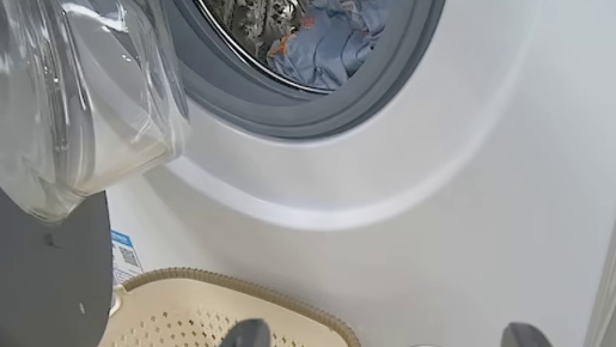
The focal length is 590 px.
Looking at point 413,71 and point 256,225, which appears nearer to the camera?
point 413,71

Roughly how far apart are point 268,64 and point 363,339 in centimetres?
28.2

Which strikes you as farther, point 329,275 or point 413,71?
point 329,275

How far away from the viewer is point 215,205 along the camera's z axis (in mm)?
574

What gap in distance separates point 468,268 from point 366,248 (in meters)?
0.090

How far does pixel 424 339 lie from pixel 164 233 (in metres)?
0.309

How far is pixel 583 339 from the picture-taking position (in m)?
0.401

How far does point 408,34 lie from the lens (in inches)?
15.58

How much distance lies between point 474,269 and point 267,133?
0.210m

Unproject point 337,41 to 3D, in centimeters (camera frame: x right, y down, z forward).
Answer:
(3.0, -12.5, 58.0)

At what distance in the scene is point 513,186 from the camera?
38.1 centimetres

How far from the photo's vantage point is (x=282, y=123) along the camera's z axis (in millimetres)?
507

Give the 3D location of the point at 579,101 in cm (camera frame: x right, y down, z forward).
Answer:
(15.6, -4.2, 33.2)

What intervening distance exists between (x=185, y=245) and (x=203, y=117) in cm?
15.9

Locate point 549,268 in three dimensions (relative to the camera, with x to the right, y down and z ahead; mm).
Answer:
(168, 65, 392)

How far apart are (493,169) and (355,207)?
140 mm

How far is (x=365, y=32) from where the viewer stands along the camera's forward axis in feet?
1.888

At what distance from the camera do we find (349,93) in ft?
1.476

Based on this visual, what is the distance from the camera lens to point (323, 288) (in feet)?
1.780

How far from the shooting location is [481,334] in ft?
1.500
